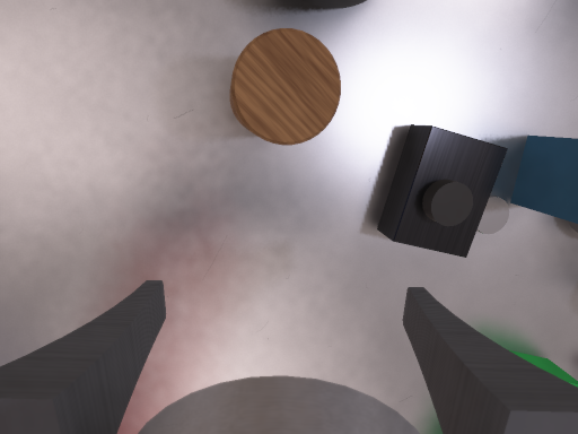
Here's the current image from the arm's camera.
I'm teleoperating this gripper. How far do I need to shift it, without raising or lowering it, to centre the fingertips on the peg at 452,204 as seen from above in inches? 3.8in
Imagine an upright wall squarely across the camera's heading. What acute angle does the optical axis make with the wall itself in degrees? 17°
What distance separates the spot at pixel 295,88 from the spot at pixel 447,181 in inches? 4.1in
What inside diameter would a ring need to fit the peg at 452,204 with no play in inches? 0.9in
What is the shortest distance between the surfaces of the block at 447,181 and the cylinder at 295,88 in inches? 2.4in
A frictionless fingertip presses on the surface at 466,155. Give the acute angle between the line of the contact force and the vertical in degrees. 0°
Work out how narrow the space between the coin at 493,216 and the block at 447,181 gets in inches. 0.4in
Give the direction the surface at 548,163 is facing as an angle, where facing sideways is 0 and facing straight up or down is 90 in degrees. 0°
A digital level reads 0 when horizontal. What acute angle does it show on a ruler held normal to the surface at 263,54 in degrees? 90°
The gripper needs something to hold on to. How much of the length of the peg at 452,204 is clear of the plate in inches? 0.4in
